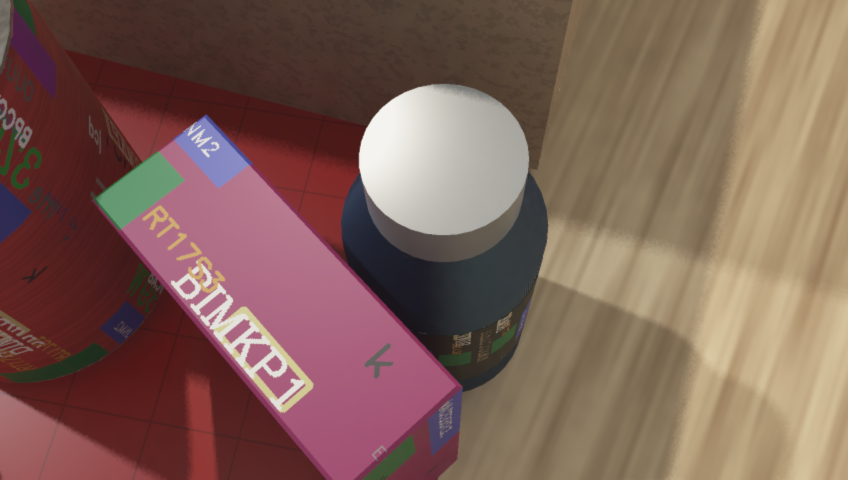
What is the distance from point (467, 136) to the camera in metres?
0.16

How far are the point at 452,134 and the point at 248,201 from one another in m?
0.04

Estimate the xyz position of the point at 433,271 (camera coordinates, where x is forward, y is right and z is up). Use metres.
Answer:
(0.166, 0.002, -0.006)

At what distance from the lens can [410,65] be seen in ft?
0.76

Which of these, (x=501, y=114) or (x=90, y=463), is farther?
(x=90, y=463)

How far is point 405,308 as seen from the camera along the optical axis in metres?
0.17

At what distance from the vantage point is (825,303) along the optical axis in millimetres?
244

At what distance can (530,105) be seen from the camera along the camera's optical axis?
0.23 m

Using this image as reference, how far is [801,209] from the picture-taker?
255 mm

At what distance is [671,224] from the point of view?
25.4cm

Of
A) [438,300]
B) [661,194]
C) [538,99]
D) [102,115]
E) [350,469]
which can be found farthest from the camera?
[661,194]

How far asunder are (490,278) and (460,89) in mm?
36

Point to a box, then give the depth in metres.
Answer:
(287,312), 0.157 metres

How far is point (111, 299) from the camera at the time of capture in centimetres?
22.1

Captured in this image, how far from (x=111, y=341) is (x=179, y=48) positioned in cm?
8.7

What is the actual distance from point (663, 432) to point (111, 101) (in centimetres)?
19.0

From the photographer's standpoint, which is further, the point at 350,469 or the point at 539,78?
the point at 539,78

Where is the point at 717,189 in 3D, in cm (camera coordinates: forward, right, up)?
(25.8, 8.6, 1.5)
